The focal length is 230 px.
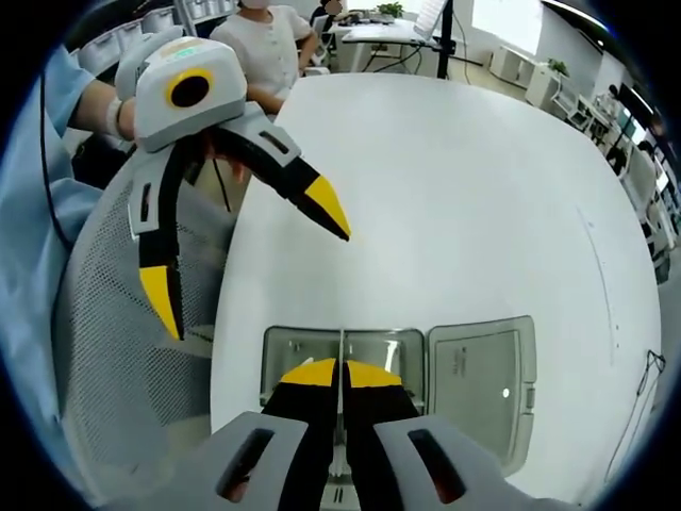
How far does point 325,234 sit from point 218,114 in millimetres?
159

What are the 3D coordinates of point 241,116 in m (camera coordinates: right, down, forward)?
(-0.072, -0.104, 0.127)

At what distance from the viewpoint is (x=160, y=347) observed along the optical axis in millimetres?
179

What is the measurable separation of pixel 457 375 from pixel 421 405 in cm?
4.2

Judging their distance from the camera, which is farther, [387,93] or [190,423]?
[387,93]

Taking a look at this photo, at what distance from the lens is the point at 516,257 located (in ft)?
0.676

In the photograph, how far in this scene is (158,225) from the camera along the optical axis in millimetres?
102

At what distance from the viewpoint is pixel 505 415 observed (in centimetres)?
12.1

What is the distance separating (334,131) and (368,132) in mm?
54

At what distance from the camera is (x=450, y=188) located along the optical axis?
25.2cm

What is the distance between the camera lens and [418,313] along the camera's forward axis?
0.194m

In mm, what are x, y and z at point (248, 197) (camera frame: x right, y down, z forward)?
(-123, -84, 273)

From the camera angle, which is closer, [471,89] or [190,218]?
[190,218]

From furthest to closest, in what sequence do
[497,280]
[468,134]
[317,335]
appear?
[468,134]
[497,280]
[317,335]

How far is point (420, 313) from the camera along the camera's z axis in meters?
0.194

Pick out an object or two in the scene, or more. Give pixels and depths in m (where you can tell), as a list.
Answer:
- box (299, 352): 0.188 m
- thin clear divider (341, 345)

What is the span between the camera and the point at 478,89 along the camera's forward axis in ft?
1.338

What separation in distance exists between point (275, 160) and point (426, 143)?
10.11 inches
